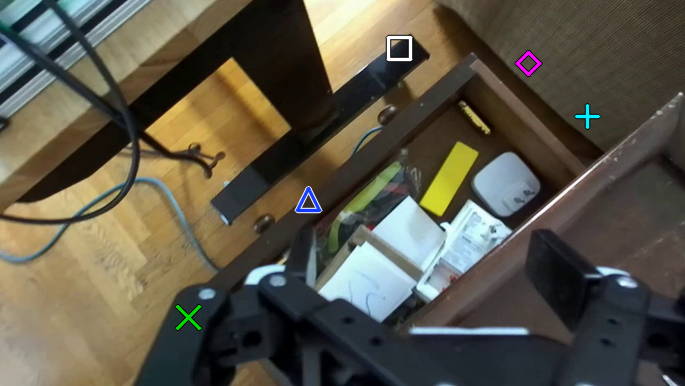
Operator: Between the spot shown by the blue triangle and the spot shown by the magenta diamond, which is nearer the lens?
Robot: spot shown by the blue triangle
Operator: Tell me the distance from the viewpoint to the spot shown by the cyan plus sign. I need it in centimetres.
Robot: 86.0
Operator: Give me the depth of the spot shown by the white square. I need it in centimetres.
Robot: 93.5
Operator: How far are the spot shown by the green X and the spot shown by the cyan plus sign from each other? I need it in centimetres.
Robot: 97.4
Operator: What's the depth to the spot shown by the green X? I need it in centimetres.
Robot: 9.8
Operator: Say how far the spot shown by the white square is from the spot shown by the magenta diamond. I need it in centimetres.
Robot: 29.4
